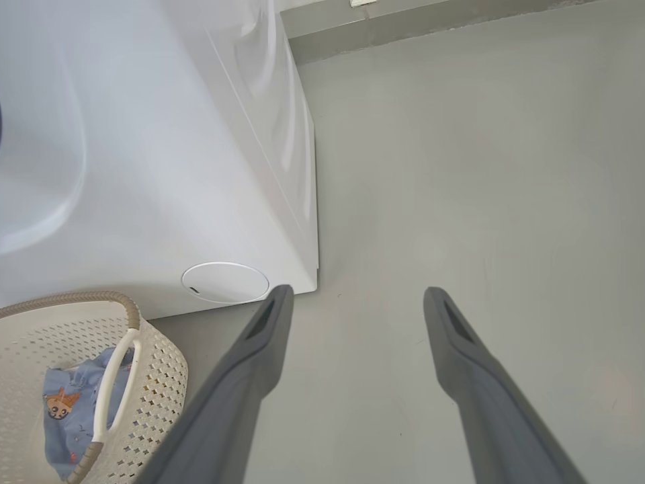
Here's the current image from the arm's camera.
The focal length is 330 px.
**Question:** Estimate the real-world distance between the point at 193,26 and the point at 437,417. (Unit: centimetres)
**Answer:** 41 cm.

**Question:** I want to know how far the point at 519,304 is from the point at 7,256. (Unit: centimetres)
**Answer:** 58 cm.

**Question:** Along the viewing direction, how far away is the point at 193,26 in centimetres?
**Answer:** 22 cm.

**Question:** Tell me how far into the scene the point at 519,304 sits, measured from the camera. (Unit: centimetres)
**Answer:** 39 cm.

